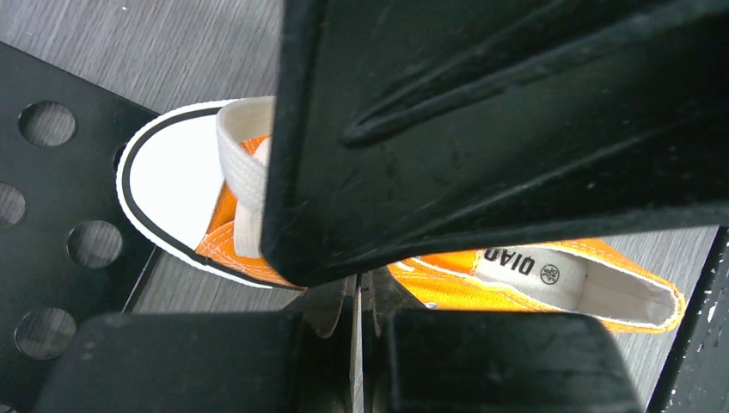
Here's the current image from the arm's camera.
- Need the farther of the spot at pixel (x=701, y=377) and the spot at pixel (x=102, y=132) from the camera.
- The spot at pixel (x=701, y=377), I'd say.
- Guess how far the spot at pixel (x=549, y=280) is from the lens.
- 205mm, roughly.
- how far between the spot at pixel (x=473, y=304) and the spot at pixel (x=701, y=377)
- My estimate is 208mm.
- From the camera, how far is the spot at pixel (x=203, y=109)?
- Roughly 164mm.
- Where along the depth axis is the spot at pixel (x=20, y=324), counting from the camera?
- It's 164mm away.
